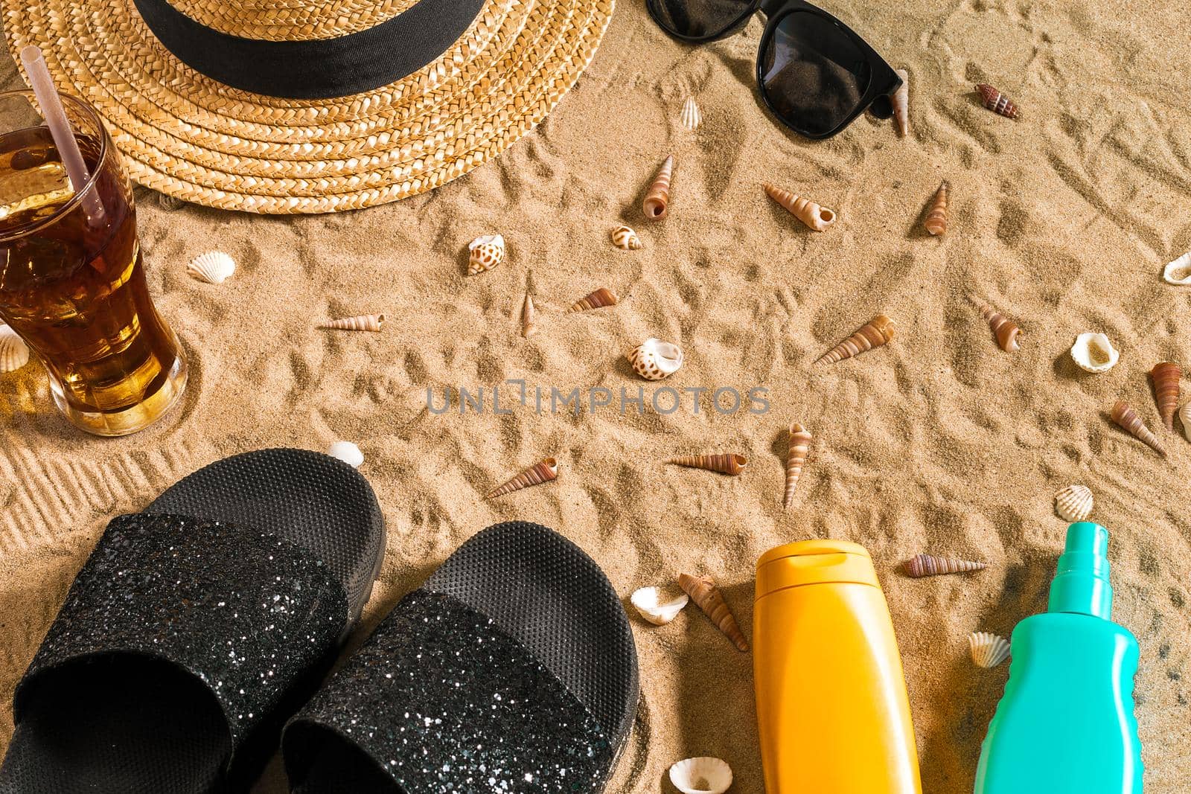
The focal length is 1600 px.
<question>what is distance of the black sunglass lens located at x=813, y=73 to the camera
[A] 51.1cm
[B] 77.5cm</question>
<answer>[B]</answer>
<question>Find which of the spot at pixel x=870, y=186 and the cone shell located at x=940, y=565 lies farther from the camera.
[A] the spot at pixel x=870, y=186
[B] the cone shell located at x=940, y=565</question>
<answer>[A]</answer>
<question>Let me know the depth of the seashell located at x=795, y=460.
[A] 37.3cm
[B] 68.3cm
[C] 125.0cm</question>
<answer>[B]</answer>
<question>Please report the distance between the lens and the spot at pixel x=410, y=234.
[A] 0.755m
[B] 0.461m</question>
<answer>[A]</answer>
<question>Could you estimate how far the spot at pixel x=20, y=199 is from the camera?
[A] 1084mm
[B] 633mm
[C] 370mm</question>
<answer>[B]</answer>
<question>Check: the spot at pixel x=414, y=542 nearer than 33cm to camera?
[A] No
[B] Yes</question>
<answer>[A]</answer>
